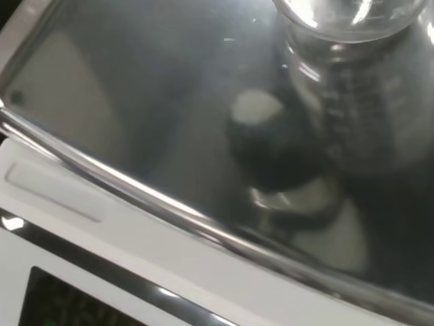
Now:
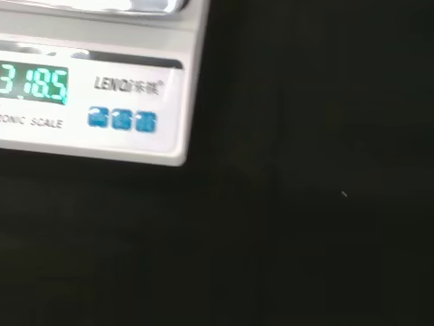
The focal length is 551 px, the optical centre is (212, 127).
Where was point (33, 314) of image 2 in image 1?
out of view
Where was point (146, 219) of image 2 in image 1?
out of view
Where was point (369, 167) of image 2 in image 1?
out of view
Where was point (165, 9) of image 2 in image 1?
out of view
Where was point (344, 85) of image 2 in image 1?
out of view
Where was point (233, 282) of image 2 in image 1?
out of view
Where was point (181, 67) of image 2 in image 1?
out of view
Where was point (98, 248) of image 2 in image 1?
out of view
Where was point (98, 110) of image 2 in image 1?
out of view
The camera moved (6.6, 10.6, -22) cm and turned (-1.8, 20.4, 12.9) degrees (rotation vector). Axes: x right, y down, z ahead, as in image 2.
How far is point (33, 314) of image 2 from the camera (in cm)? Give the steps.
Match in image 1: out of view, so can't triangulate
Estimated depth ≈ 37.4 cm
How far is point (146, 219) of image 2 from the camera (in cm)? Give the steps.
Match in image 1: out of view, so can't triangulate
Estimated depth ≈ 39.3 cm
